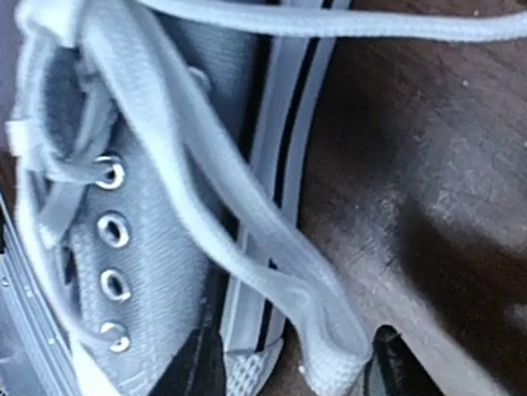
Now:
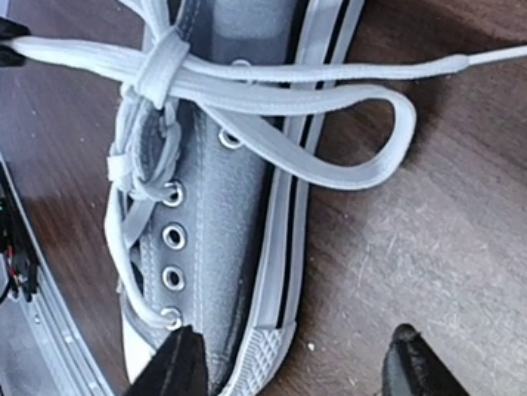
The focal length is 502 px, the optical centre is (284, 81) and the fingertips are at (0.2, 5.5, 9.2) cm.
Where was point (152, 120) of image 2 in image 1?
[62, 66]
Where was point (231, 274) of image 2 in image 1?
[188, 291]
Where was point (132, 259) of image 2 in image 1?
[63, 254]
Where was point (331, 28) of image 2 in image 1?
out of view
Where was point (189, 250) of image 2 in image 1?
[134, 251]
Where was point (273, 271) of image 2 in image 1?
[251, 282]
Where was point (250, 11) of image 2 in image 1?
out of view
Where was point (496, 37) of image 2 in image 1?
out of view
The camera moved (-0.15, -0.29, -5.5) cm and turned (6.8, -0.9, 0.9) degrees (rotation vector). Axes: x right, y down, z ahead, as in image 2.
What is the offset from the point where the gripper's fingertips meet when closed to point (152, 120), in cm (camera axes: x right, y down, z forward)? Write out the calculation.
Same point in image 1: (62, 66)
Lens distortion: too large to triangulate
Depth ~ 14.1 cm
Right of the camera = (x - centre x) * depth / focal length = (152 - 284) * 14.1 / 502 = -3.7 cm
Down from the camera = (y - centre y) * depth / focal length = (120 - 81) * 14.1 / 502 = 1.1 cm
From the fingertips = (right, down, depth) - fingertips = (-3.7, 1.1, 14.1) - (0.2, 5.5, 9.2) = (-3.9, -4.4, 4.9) cm
Is that point where the fingertips would close? no
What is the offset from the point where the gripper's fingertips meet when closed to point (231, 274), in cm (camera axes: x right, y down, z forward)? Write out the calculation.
Same point in image 1: (188, 291)
Lens distortion: noticeable, but triangulation still works here
With the camera's turn undone = (188, 291) rotated by (-6.8, 0.9, -0.9) degrees = (195, 366)
Disparity in y = 366 - 274 = 92 px
Pixels from centre = 366 - 81 = 285 px
Depth = (focal length * move down - pixels from centre * move ahead) / disparity = (502 * (-0.29) - 285 * (-5.5)) / 92 = (-145.58 - (-1567.5)) / 92 = 1421.92 / 92 = 15.5 cm
Right of the camera ~ -1.7 cm
Down from the camera ~ 6.2 cm
From the fingertips = (right, down, depth) - fingertips = (-1.7, 6.2, 15.5) - (0.2, 5.5, 9.2) = (-1.9, 0.7, 6.3) cm
Is that point where the fingertips would close? no
